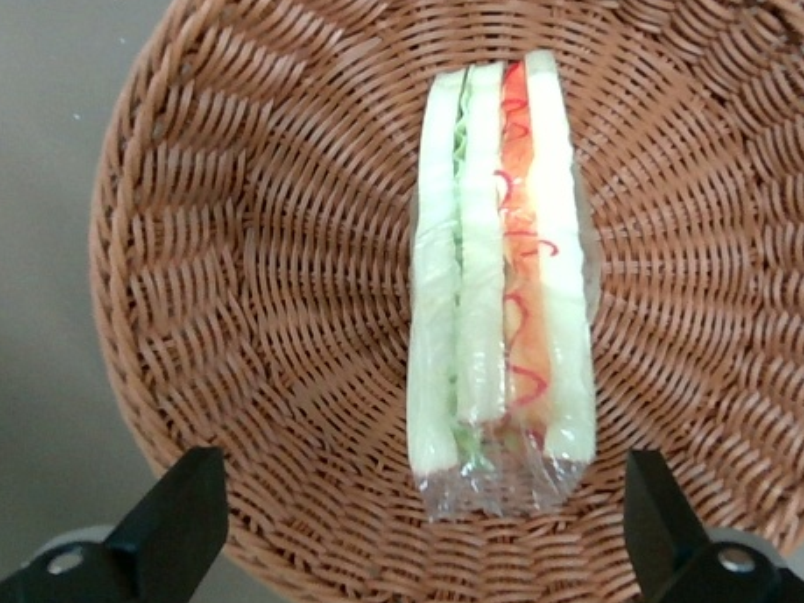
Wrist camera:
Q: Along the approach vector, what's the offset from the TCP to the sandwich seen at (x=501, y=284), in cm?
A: ~3.0 cm.
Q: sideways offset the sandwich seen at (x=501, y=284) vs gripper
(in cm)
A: Right: 1.8 cm.
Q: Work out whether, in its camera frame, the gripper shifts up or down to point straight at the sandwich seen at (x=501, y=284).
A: Up.
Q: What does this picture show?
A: A plastic-wrapped sandwich lies in a round wicker basket, with two dark gripper fingers at the bottom of the view.
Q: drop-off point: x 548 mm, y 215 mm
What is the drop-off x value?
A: 548 mm
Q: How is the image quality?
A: Bright but slightly soft
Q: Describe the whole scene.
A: A round, brown woven basket sits on a plain grey surface and fills most of the view. Inside it is a sandwich in clear wrapping, with white bread and green and orange-red layers. Two black gripper fingers reach in from the lower corners.
